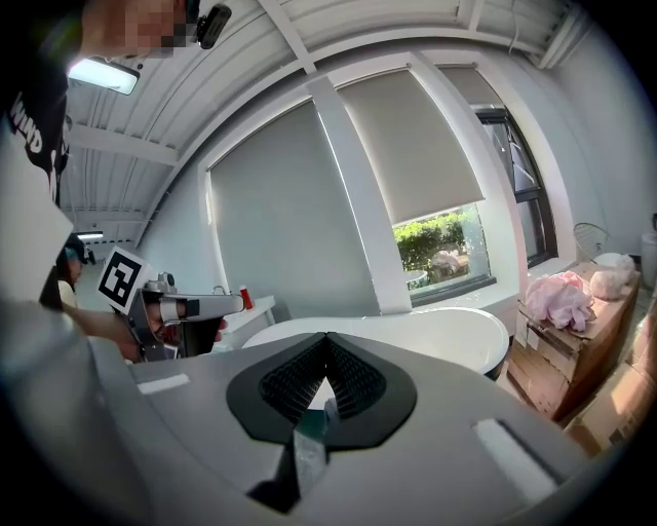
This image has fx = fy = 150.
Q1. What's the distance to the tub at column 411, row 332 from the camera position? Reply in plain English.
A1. Its depth is about 82.0 centimeters.

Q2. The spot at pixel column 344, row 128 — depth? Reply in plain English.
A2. That's 91.6 centimeters.

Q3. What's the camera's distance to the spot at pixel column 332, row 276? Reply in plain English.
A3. Estimated at 119.3 centimeters.

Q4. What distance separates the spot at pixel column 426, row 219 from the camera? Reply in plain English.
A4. I'd estimate 110.5 centimeters.

